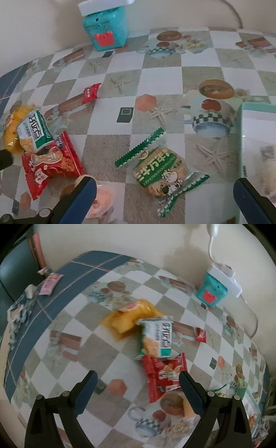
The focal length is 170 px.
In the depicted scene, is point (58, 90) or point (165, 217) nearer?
point (165, 217)

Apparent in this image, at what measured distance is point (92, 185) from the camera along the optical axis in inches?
3.77

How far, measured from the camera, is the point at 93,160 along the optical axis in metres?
0.20

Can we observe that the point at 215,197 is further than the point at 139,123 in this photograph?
No

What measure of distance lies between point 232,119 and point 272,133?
0.06 meters

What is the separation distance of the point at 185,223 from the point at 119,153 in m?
0.11

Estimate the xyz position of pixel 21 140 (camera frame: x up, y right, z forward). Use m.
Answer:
(-0.037, -0.184, 0.209)

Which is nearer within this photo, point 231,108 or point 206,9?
point 231,108

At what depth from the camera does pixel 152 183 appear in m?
0.14

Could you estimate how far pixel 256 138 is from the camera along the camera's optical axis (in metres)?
0.16

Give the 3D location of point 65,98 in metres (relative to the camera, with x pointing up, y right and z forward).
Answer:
(0.028, -0.133, 0.283)

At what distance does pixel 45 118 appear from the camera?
0.27 metres

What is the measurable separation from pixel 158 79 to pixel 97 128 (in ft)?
0.38

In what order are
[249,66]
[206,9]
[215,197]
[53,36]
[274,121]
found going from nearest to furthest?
[215,197] < [274,121] < [249,66] < [206,9] < [53,36]

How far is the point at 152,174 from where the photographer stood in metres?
0.15

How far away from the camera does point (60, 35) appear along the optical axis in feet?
1.28

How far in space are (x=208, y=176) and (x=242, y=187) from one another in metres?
0.07

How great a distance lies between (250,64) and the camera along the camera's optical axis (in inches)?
9.15

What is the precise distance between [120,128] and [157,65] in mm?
127

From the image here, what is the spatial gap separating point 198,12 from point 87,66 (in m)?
0.27

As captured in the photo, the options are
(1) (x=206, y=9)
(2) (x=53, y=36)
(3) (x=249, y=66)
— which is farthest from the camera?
(2) (x=53, y=36)

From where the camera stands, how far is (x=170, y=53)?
0.939 feet

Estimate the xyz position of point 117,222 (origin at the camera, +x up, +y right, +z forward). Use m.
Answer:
(-0.117, -0.026, 0.148)
